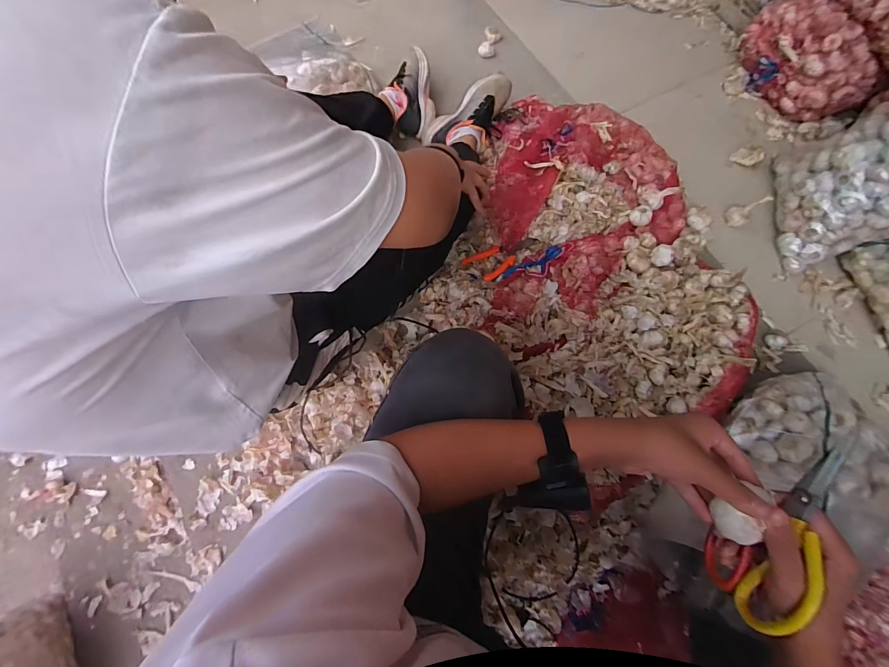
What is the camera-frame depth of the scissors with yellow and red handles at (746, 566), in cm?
34.6
